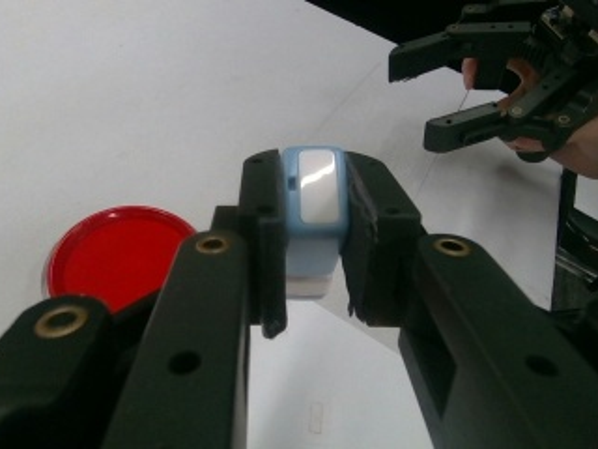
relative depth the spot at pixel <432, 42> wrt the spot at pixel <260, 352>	6.6 cm.
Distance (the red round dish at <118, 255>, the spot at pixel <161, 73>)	18.2 cm.
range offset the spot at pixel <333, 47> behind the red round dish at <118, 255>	21.5 cm.
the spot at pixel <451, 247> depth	8.1 cm.
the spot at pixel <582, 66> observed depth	23.3 cm.
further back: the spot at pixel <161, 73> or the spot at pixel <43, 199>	The spot at pixel <161, 73>.
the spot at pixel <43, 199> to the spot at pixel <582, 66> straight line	31.4 cm.
